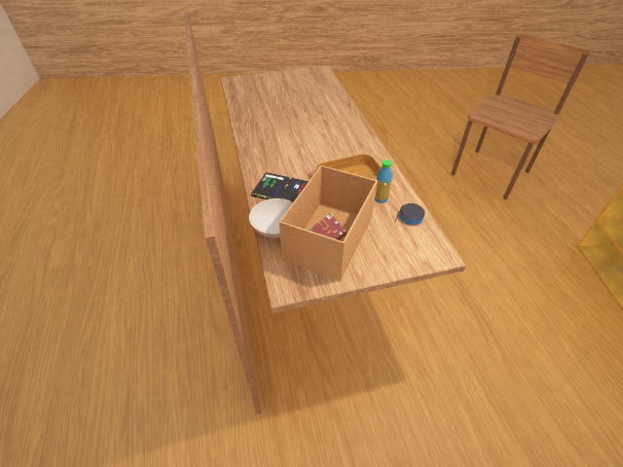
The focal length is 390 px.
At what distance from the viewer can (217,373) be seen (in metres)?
1.744

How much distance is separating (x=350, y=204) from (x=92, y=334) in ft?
4.711

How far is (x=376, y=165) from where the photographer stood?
152.0 centimetres

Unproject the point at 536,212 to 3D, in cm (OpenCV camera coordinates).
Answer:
(144.2, -13.4, 247.3)

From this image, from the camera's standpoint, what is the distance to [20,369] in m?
1.757

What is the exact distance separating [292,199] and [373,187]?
1.084 feet

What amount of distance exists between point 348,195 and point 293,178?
0.276 m

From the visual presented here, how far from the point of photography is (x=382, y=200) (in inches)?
55.68

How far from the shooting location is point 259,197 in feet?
4.730

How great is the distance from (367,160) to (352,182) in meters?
0.315

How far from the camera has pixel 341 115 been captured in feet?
6.112

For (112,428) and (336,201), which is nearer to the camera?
(336,201)

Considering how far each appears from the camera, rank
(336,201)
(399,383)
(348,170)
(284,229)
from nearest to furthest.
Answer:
(284,229), (336,201), (348,170), (399,383)

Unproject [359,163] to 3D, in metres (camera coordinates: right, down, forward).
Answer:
(0.197, -0.285, 1.580)

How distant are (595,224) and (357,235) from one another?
168.2cm

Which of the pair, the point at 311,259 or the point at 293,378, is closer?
the point at 311,259

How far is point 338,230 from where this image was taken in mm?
1159

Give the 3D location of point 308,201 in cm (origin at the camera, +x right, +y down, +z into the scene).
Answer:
(-1.1, -10.5, 128.2)

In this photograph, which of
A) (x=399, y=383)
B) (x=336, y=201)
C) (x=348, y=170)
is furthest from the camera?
(x=399, y=383)

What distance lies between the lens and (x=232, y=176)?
8.970ft

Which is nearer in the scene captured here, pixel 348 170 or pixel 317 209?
pixel 317 209

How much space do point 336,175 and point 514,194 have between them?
71.96 inches

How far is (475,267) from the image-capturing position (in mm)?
2165
